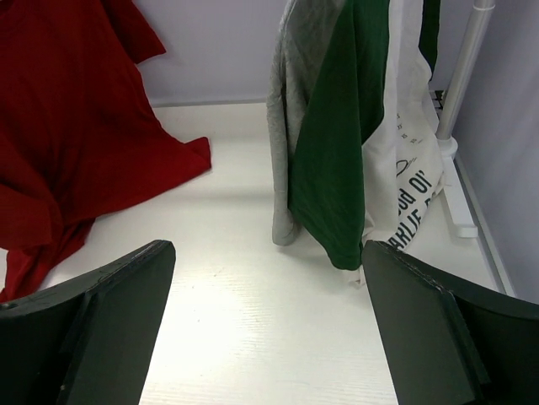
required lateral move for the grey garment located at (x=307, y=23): right
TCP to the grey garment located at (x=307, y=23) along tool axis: 19.1 cm
